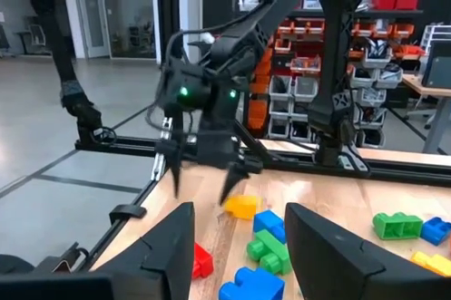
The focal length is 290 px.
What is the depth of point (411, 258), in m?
0.402
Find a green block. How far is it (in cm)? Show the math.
Position in the image: (398, 227)
Opposite edges: (397, 213), (398, 238)
Apparent span = √((398 − 397)² + (238 − 213)²) = 25 px
Physical span ≈ 4.0 cm
Distance from the camera = focal length × physical span ÷ apparent span = 290 × 4.0 ÷ 25 = 46.4 cm
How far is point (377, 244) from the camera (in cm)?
45.7
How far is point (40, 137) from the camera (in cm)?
301.3
